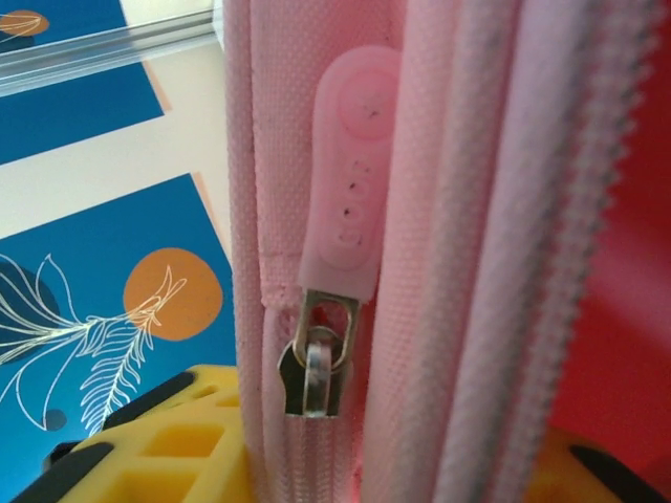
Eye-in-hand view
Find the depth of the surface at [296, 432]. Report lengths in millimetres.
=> 64 millimetres
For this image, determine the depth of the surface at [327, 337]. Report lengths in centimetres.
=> 6.1 centimetres
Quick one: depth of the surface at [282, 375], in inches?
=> 2.4 inches
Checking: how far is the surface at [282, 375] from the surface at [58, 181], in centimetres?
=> 76.1 centimetres
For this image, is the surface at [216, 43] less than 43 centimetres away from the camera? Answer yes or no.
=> no
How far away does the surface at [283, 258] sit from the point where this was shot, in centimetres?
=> 6.0 centimetres
